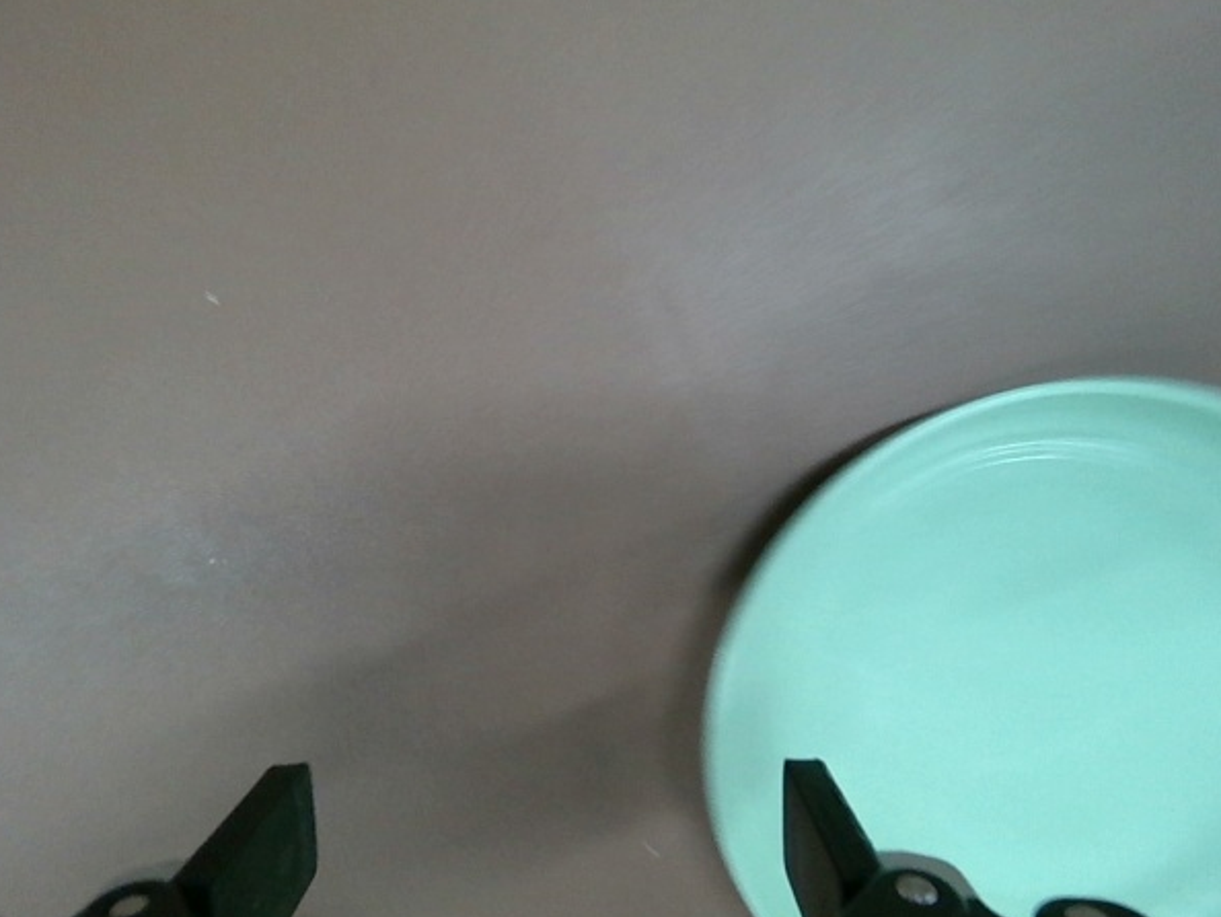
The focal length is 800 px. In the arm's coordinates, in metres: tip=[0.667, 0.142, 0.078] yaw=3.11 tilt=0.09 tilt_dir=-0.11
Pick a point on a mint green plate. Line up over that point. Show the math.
Mint green plate: pixel (1000, 621)
Where the gripper would land: (588, 644)
Error right in the image ≈ 0.126 m
Error up in the image ≈ 0.009 m
Image right, in the arm's axes = (cos(yaw), sin(yaw)) = (cos(3.11), sin(3.11)) = (-1.000, 0.032)
Image up, in the arm's axes = (-sin(yaw), cos(yaw)) = (-0.032, -1.000)
Move = error right * image right + error up * image up = 0.126 * (-1.000, 0.032) + 0.009 * (-0.032, -1.000) = (-0.126, -0.005) m
Goal = tip + move = (0.667, 0.142) + (-0.126, -0.005) = (0.541, 0.137) m
Length of the move = sqrt((-0.126)^2 + (-0.005)^2) = 0.126 m
Lined up already (within 0.02 m)? 0.126 >= 0.02, so no
